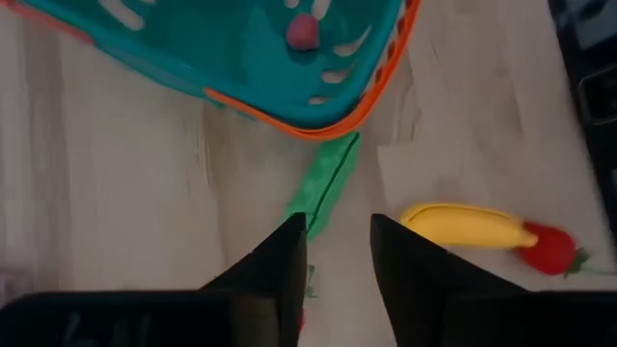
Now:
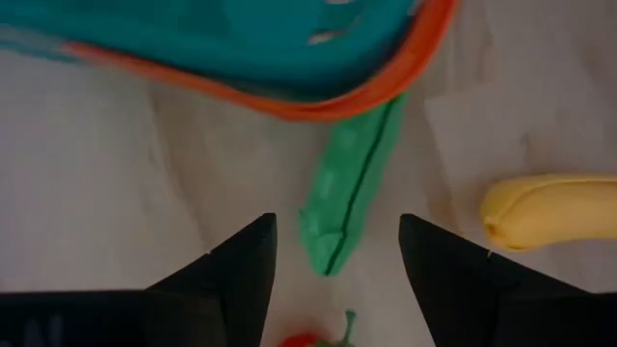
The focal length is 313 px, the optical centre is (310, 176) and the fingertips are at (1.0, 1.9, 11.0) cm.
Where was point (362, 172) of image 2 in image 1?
[331, 180]
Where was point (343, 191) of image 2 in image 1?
[318, 192]
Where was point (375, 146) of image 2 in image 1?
[340, 166]
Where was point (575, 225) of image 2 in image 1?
[457, 233]
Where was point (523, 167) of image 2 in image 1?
[435, 199]
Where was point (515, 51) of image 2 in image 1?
[436, 126]
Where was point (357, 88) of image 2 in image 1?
[331, 125]
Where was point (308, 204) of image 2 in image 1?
[294, 198]
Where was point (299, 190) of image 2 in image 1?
[290, 189]
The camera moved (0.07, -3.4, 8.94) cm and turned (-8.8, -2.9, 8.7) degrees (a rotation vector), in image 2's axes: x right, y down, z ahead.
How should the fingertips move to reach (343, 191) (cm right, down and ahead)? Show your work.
Same point in image 1: (318, 192)
Lens distortion: small
Corrected for the turn = (318, 192) rotated by (8.8, 2.9, -8.7) degrees = (333, 141)
Disparity in y = 141 - 191 = -50 px
Pixels from centre = 141 - 176 = -35 px
Depth = (focal length * move down - pixels from centre * move ahead) / disparity = (313 * (-3.4) - (-35) * 8.94) / (-50) = (-1064.2 - (-312.9)) / (-50) = -751.3 / (-50) = 15.0 cm
Right of the camera = (x - centre x) * depth / focal length = (343 - 310) * 15.0 / 313 = 1.6 cm
Down from the camera = (y - centre y) * depth / focal length = (191 - 176) * 15.0 / 313 = 0.7 cm
From the fingertips = (right, down, depth) - fingertips = (1.6, 0.7, 15.0) - (1.0, 1.9, 11.0) = (0.6, -1.2, 4.0) cm
Between the fingers? no
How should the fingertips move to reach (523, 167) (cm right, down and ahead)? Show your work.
Same point in image 1: (435, 199)
Lens distortion: small
Corrected for the turn = (435, 199) rotated by (8.8, 2.9, -8.7) degrees = (453, 130)
Disparity in x = 453 - 523 = -70 px
Pixels from centre = 453 - 310 = 143 px
Depth = (focal length * move right - pixels from centre * move ahead) / disparity = (313 * 0.07 - 143 * 8.94) / (-70) = (21.91 - 1278.42) / (-70) = -1256.51 / (-70) = 18.0 cm
Right of the camera = (x - centre x) * depth / focal length = (523 - 310) * 18.0 / 313 = 12.2 cm
Down from the camera = (y - centre y) * depth / focal length = (167 - 176) * 18.0 / 313 = -0.5 cm
From the fingertips = (right, down, depth) - fingertips = (12.2, -0.5, 18.0) - (1.0, 1.9, 11.0) = (11.2, -2.4, 7.0) cm
Between the fingers? no
